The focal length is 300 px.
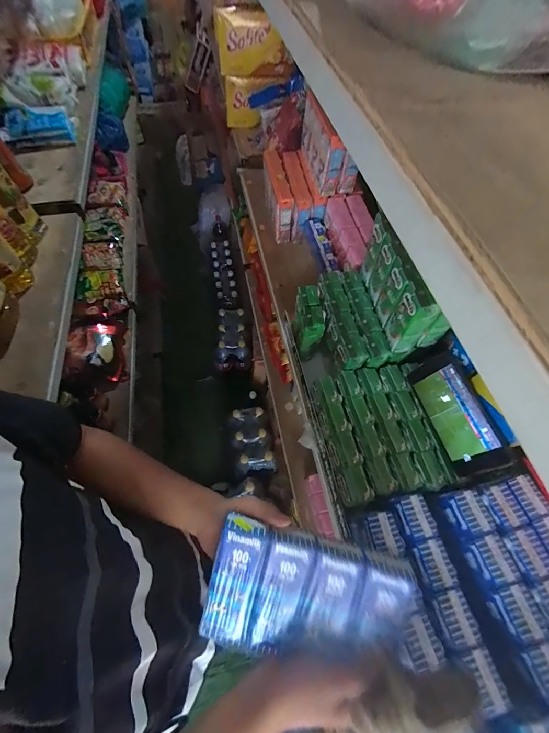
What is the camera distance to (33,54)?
1.131 m

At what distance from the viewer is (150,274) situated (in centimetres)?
173.0

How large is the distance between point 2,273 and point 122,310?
44.7cm

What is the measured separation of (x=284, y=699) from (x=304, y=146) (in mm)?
997

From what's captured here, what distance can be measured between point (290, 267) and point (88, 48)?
143.4 centimetres

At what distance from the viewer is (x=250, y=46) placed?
35.04 inches

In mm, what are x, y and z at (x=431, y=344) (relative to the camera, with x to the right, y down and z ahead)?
(255, -37, 492)

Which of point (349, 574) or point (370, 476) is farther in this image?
point (370, 476)

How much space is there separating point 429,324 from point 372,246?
0.538ft

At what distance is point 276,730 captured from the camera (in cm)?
27.6

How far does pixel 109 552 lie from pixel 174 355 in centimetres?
136.9

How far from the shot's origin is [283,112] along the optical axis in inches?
34.38

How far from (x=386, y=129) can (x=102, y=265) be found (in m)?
1.323

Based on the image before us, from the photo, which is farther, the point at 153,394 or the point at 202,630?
the point at 153,394

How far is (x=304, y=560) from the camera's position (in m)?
0.305

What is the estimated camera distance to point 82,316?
99.5 centimetres

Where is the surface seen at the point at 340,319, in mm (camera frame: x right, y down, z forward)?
(115, -82, 522)

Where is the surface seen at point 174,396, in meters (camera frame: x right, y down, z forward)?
(-0.506, 0.148, 1.477)

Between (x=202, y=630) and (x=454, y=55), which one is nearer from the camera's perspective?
(x=454, y=55)

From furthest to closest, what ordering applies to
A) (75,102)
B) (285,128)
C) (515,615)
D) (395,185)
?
1. (75,102)
2. (285,128)
3. (515,615)
4. (395,185)

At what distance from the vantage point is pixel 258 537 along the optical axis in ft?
1.014

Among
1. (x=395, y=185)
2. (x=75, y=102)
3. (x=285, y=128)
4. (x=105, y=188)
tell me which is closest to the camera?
(x=395, y=185)

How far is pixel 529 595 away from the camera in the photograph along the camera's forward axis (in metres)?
0.349
